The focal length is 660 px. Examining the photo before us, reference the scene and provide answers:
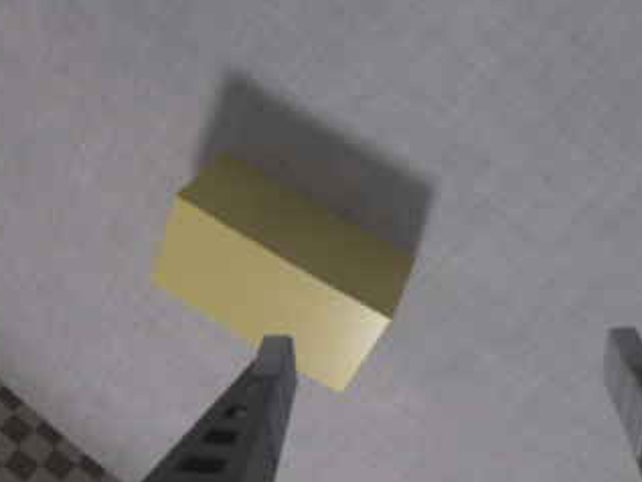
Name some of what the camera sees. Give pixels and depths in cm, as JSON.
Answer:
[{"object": "block", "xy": [280, 268], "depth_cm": 28.5}]

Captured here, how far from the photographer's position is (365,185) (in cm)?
31.1

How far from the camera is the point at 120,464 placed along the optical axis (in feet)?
1.67

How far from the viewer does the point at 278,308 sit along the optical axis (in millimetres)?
297

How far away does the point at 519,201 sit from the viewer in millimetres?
289

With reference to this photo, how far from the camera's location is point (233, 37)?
297mm

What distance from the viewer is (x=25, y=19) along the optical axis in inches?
13.09

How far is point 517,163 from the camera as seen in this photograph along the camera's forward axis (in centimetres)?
28.1
